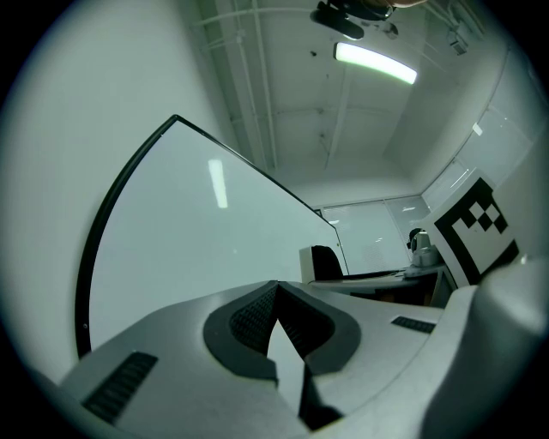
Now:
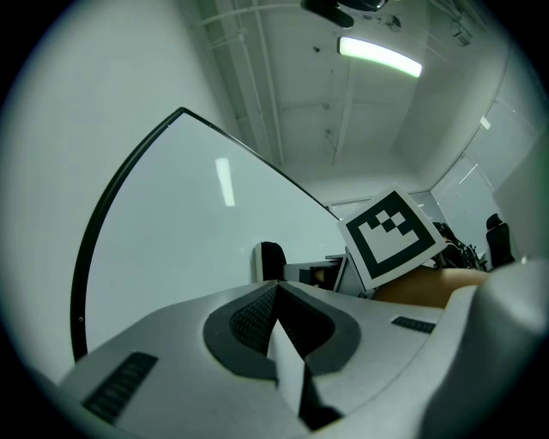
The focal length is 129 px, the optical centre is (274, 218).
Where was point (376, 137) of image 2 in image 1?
[368, 142]
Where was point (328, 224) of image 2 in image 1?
[318, 227]
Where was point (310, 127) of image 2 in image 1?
[304, 130]
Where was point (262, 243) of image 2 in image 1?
moved
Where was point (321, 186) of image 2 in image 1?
[313, 189]
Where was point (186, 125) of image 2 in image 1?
[180, 133]
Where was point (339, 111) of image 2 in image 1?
[333, 115]
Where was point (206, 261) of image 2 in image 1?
[200, 266]
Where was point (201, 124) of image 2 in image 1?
[195, 131]
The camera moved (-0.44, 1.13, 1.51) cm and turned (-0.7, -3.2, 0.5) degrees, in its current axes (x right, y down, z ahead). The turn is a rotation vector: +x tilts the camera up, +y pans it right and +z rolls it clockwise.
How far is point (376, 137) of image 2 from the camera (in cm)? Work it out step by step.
Same point in image 1: (368, 142)
Lens distortion: too large to triangulate
Depth ~ 206.7 cm
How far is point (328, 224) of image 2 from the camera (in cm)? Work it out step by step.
Same point in image 1: (318, 227)
Lens distortion: small
With the camera's turn undone = (318, 227) rotated by (0.7, 3.2, -0.5) degrees = (326, 225)
Disparity in x = 326 - 328 = -2 px, too small to triangulate
Depth ~ 68.1 cm
